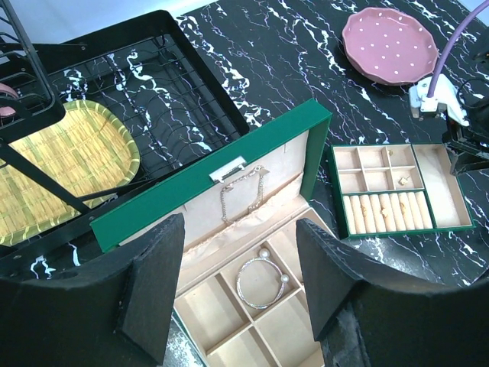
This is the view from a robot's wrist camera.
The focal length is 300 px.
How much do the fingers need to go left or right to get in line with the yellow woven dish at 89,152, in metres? left 0.235 metres
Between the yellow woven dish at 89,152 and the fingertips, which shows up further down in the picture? the fingertips
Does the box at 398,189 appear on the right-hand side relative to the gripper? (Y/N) Y
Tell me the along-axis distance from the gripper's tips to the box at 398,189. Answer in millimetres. about 240 millimetres
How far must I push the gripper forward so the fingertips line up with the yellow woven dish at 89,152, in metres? about 0.244 metres
